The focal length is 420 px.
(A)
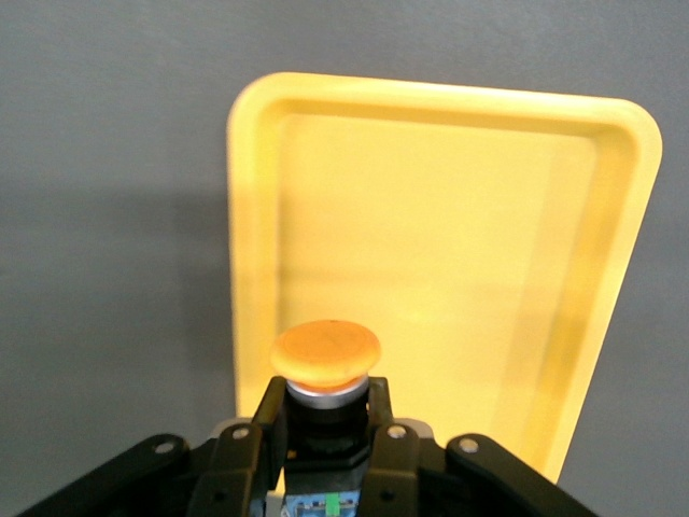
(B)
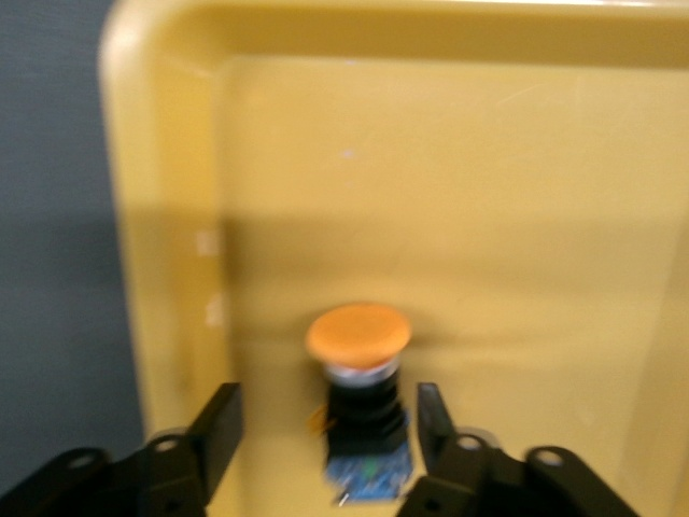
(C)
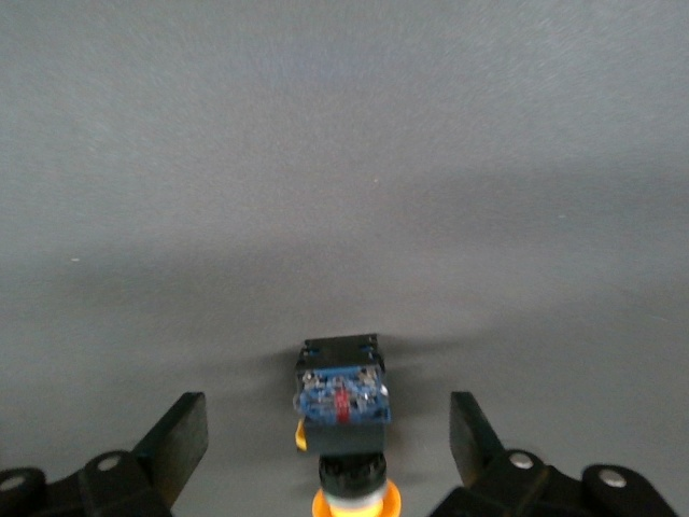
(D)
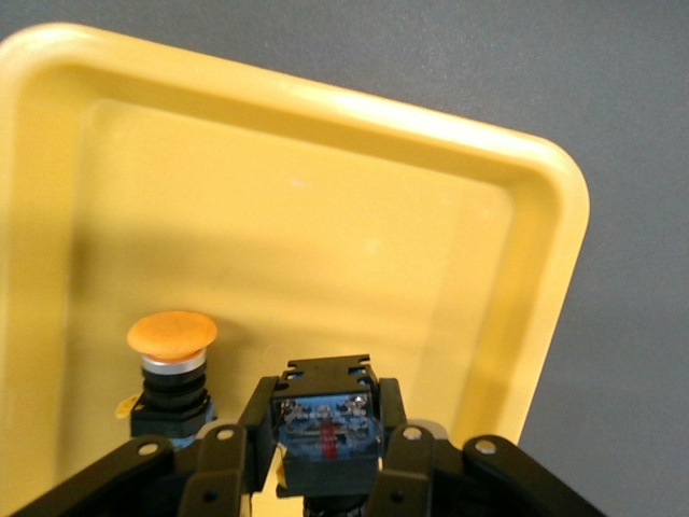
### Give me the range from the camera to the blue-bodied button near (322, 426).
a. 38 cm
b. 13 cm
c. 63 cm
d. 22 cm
b

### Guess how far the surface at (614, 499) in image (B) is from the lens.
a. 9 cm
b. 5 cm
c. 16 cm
a

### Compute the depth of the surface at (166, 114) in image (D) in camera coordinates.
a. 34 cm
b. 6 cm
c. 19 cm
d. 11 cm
c

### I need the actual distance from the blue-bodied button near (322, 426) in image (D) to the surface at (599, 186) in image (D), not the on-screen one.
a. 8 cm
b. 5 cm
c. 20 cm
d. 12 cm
c

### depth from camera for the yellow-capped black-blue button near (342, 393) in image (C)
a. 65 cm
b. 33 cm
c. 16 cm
c

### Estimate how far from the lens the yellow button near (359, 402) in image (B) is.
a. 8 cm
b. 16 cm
b

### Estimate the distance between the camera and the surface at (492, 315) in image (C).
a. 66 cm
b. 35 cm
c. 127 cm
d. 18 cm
d

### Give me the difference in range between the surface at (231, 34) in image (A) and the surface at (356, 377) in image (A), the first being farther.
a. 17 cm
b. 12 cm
b

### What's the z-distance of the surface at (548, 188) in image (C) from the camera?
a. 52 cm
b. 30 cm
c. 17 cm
c

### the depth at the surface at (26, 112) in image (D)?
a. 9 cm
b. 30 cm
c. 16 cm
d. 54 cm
c

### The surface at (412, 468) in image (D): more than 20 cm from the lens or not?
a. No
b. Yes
a

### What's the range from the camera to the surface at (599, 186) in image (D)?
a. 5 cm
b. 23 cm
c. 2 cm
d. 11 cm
b

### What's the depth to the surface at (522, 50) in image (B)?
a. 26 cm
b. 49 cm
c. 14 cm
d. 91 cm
c

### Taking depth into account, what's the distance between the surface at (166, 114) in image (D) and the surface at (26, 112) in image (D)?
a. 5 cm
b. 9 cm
a

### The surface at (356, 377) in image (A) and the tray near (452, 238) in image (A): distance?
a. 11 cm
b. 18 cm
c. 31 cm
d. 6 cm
b

